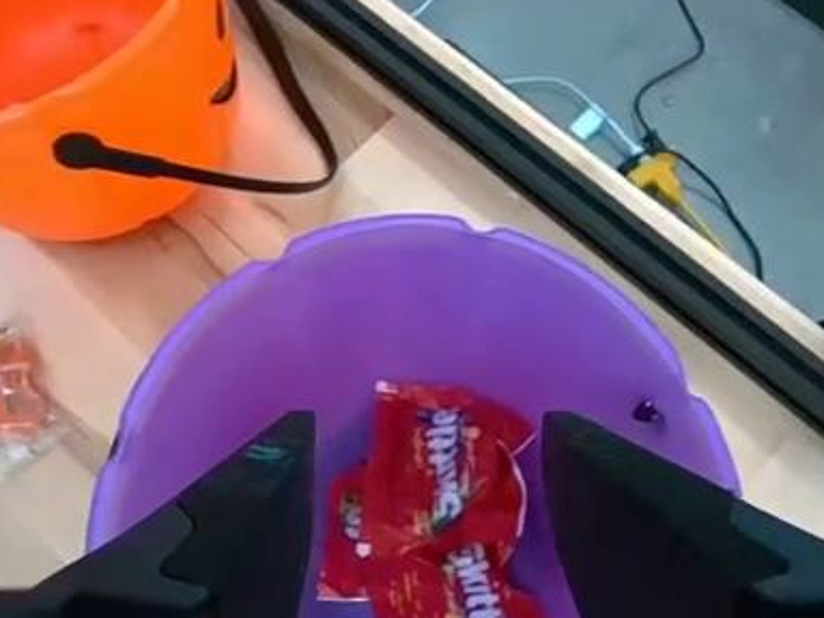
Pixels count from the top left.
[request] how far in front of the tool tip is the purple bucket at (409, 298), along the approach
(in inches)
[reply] 5.3 inches
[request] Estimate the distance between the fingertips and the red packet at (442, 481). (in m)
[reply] 0.170 metres
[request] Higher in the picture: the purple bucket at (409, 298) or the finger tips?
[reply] the purple bucket at (409, 298)
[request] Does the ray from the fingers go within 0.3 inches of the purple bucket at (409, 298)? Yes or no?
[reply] no
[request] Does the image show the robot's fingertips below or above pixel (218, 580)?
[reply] above
